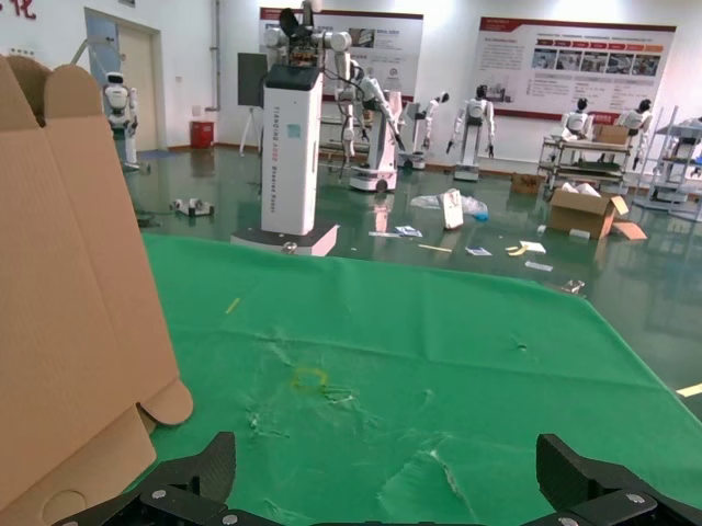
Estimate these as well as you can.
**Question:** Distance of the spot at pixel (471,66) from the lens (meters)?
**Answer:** 5.73

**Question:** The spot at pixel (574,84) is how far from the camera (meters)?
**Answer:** 5.57

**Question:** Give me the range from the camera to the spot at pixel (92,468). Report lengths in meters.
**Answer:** 0.32

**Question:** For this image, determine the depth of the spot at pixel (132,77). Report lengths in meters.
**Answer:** 5.07

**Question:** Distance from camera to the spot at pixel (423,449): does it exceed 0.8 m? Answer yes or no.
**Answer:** No.

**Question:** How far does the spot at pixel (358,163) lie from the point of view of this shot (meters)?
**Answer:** 5.48

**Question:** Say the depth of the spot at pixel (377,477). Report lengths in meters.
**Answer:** 0.35

